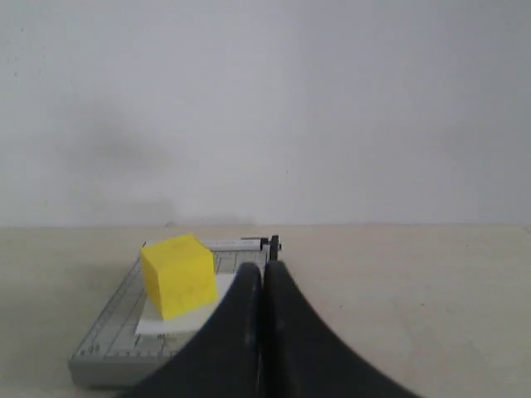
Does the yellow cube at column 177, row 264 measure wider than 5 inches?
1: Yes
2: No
2
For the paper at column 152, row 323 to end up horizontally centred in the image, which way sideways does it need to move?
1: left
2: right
2
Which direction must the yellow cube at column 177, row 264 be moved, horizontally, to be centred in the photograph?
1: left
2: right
2
